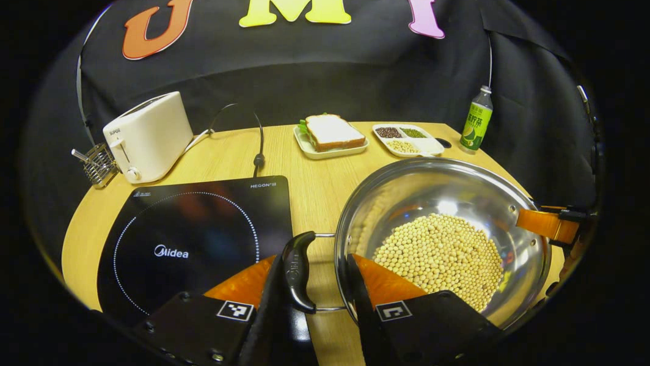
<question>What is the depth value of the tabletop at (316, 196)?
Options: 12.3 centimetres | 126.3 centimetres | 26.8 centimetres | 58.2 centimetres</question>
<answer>26.8 centimetres</answer>
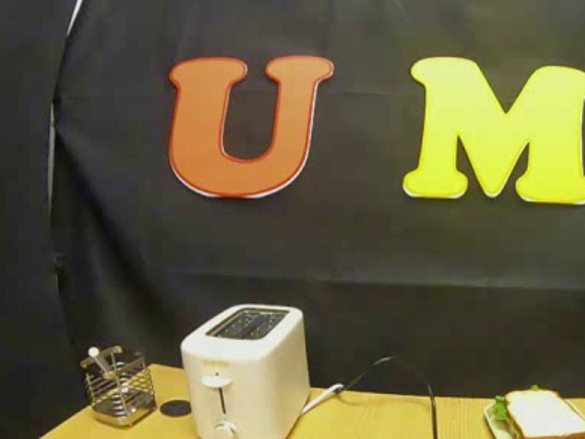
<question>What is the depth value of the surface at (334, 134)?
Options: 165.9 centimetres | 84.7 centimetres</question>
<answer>84.7 centimetres</answer>
